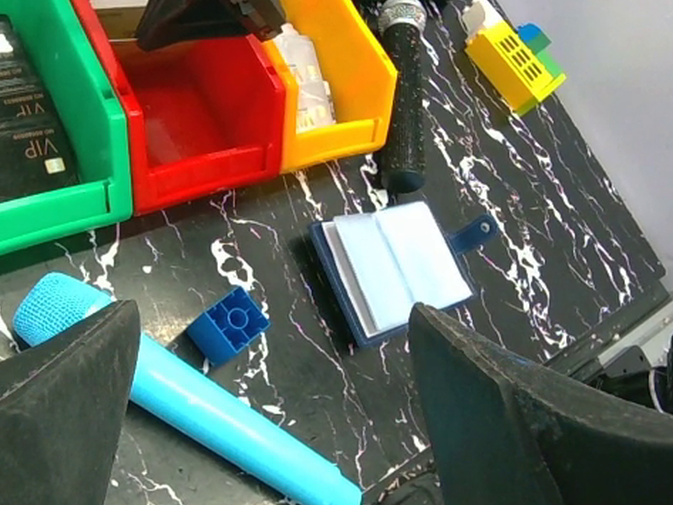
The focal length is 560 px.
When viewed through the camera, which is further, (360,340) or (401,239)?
(401,239)

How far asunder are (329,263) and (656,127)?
0.522m

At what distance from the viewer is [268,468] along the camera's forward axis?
32.8 cm

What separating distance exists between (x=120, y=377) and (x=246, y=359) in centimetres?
25.2

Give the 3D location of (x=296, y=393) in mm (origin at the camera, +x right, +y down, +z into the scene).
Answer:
(-28, 98, 388)

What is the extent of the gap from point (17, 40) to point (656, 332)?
702 millimetres

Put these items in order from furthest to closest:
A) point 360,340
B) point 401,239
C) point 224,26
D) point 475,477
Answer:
point 401,239 > point 360,340 > point 224,26 > point 475,477

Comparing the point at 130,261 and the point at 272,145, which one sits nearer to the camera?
the point at 130,261

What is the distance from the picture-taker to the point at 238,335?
34.1 centimetres

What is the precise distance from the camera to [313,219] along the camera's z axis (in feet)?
1.504

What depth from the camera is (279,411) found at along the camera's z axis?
1.229 feet

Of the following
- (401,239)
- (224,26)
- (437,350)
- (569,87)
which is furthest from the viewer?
(569,87)

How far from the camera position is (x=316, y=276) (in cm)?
43.6

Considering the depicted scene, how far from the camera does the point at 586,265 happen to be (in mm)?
648

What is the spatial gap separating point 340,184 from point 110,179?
0.221 meters

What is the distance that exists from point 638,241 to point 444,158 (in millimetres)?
315

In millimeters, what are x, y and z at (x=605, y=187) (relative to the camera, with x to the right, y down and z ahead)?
(342, -84, 746)

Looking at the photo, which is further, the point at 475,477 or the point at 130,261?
the point at 130,261

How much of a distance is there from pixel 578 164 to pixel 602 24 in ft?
0.594

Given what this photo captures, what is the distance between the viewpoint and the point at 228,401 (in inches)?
12.82

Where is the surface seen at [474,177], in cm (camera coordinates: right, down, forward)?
(14.3, -7.9, 60.1)

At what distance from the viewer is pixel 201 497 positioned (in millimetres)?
325

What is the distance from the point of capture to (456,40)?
69.5 centimetres
